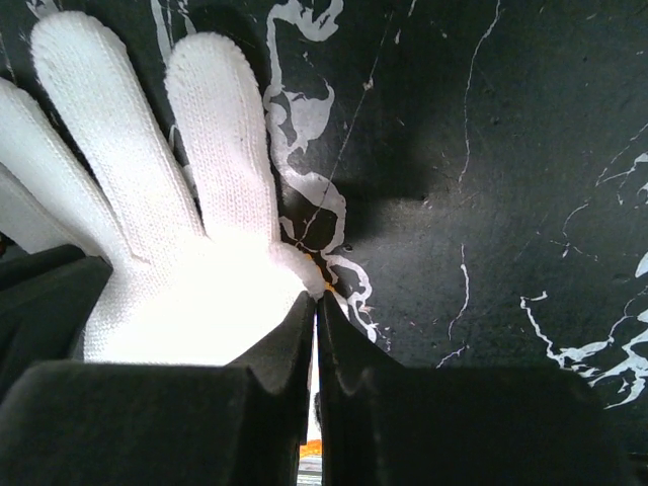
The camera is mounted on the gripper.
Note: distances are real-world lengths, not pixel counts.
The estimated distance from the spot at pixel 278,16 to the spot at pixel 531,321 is 155mm.
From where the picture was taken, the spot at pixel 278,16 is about 113mm away.
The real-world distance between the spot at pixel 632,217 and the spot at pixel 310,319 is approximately 120mm.
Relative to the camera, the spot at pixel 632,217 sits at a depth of 139mm.
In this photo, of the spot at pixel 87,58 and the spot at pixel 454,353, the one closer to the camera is the spot at pixel 87,58.
